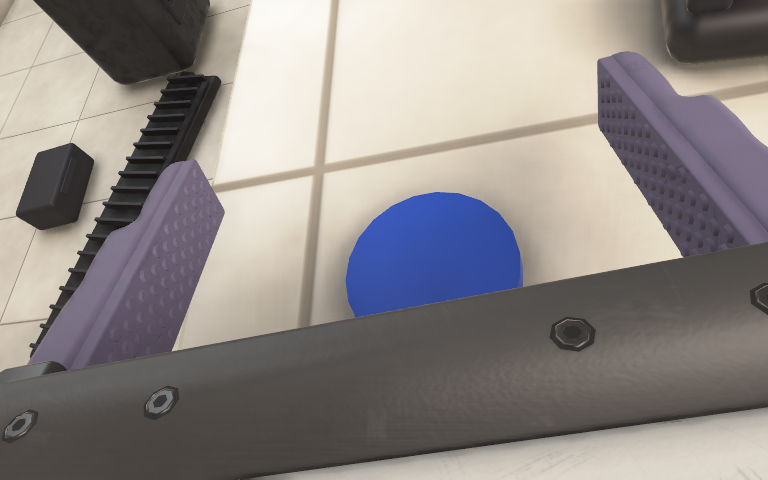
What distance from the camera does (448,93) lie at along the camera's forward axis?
0.199 metres

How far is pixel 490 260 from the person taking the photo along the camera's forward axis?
5.93 inches

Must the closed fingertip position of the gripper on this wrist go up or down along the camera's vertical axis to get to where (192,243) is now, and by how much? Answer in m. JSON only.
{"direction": "down", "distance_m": 0.028}

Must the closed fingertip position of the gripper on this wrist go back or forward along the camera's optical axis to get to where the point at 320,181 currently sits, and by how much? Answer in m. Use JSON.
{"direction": "forward", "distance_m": 0.048}

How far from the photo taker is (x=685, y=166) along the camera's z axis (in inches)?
3.76

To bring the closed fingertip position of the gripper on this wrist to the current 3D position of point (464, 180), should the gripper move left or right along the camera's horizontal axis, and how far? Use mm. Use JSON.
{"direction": "right", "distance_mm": 24}

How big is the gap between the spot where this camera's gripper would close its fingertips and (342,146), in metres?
0.056

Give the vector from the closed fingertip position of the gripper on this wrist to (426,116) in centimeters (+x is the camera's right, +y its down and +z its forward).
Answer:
(1.3, -1.8, 4.7)

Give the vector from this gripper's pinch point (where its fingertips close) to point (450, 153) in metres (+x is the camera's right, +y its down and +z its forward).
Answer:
(0.021, -0.003, 0.035)

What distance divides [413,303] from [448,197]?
3.6cm

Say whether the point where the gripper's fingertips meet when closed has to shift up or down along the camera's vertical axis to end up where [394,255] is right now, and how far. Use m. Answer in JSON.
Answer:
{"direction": "down", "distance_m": 0.032}

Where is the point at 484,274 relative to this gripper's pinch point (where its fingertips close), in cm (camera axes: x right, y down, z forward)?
(2.6, 3.7, -0.1)

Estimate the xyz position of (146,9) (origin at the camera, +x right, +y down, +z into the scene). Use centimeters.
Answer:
(-63.5, -61.6, 142.9)

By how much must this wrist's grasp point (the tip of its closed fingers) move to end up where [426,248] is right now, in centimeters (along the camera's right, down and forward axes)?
(1.0, 3.0, 0.9)

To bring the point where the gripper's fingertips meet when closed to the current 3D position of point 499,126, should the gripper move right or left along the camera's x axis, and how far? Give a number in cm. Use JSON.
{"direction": "right", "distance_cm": 3.8}

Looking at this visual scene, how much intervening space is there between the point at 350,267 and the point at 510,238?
4.9 centimetres

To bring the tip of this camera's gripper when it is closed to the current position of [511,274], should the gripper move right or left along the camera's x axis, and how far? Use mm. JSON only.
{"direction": "right", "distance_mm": 33}

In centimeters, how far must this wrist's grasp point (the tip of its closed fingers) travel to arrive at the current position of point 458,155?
4.1

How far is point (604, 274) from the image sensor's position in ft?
0.210

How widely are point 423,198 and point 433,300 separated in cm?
3.5
